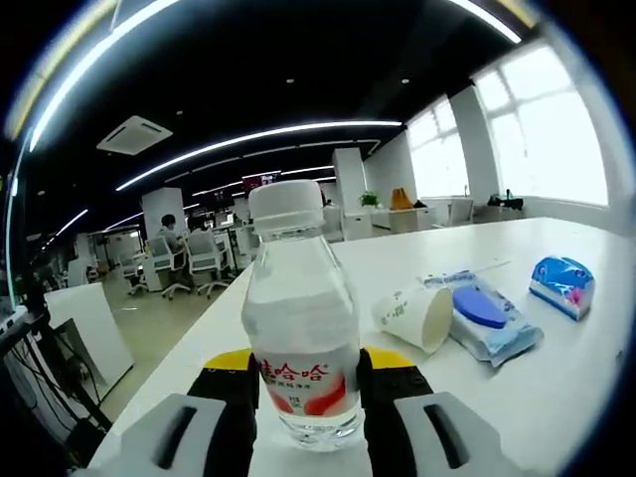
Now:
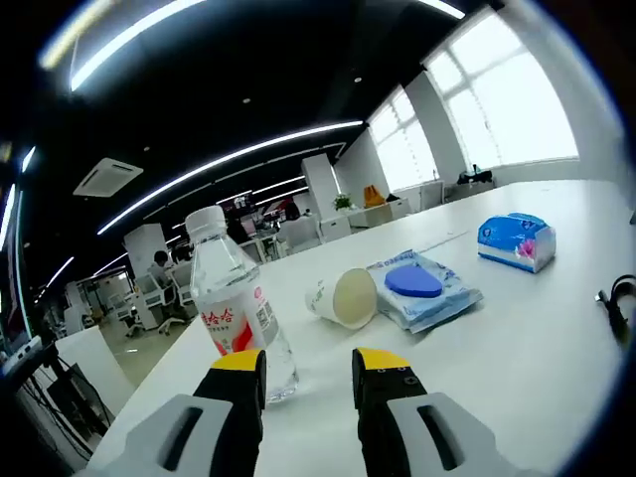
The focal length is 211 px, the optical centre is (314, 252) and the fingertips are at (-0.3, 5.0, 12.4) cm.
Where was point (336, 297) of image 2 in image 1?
[427, 319]
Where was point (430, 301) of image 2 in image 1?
[500, 333]
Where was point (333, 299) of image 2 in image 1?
[424, 321]
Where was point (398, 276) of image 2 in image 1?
[467, 300]
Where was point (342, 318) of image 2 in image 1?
[424, 341]
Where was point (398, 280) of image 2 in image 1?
[468, 304]
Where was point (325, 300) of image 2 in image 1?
[408, 318]
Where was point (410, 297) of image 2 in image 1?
[482, 326]
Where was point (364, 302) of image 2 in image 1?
[443, 325]
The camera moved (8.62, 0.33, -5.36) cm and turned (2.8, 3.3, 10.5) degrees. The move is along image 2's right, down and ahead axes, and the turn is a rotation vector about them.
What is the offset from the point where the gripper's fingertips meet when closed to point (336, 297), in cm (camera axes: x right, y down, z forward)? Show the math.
Match in image 1: (427, 319)
Lens distortion: too large to triangulate
Depth ≈ 23.6 cm
Right of the camera = (x − centre x) × depth ÷ focal length = (336 − 314) × 23.6 ÷ 211 = 2.5 cm
Down from the camera = (y − centre y) × depth ÷ focal length = (297 − 252) × 23.6 ÷ 211 = 5.0 cm
Offset = (right, down, depth) − fingertips = (2.5, 5.0, 23.6) − (-0.3, 5.0, 12.4) = (2.8, 0.0, 11.2) cm
Between the fingers? no
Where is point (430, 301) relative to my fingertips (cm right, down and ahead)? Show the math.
Match in image 1: (500, 333)
Lens distortion: too large to triangulate
Depth ≈ 22.7 cm
Right of the camera ≈ 14.5 cm
Down from the camera ≈ 6.1 cm
Offset = (right, down, depth) − fingertips = (14.5, 6.1, 22.7) − (-0.3, 5.0, 12.4) = (14.8, 1.1, 10.3) cm
Between the fingers? no
